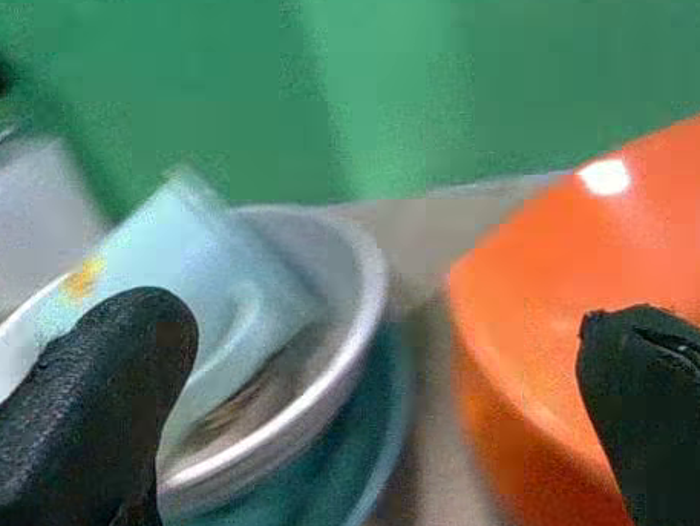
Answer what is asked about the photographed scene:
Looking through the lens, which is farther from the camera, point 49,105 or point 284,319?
point 49,105

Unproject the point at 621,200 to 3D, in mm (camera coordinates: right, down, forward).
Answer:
(102, -24, 237)

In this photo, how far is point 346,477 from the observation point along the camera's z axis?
205 mm

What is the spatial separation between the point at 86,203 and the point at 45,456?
0.374 meters

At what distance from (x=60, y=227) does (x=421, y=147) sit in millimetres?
227

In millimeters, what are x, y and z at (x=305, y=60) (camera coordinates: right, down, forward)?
(-26, -119, 367)

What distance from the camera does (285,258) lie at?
26.2 cm

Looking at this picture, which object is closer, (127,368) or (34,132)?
(127,368)

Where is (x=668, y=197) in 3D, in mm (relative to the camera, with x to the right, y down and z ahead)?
(121, -25, 239)

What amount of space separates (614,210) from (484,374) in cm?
9.9

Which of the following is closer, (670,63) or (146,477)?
(146,477)

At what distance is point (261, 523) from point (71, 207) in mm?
260

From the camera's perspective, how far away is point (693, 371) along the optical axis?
0.244 feet

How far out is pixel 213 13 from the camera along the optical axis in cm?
35.9

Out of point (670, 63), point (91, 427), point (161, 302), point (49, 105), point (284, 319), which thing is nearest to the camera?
point (91, 427)

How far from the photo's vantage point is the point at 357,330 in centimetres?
20.2

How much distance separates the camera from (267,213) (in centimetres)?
27.0

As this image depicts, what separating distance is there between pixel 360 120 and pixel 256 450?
0.819 ft

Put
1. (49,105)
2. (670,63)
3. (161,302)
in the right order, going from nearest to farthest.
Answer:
(161,302) < (670,63) < (49,105)

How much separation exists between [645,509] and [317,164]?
0.343 m

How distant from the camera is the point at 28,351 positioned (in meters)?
0.224

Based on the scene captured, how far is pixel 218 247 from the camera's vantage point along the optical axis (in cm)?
20.3

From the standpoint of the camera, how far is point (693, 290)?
0.240 metres
